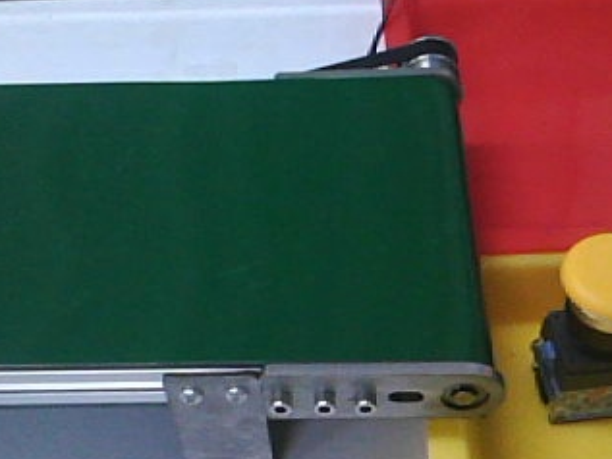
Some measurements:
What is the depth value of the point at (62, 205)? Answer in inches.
around 14.4 inches
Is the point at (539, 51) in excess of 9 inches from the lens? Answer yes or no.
yes
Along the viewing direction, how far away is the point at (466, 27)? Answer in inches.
around 21.6 inches
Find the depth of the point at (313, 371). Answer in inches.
around 12.2 inches
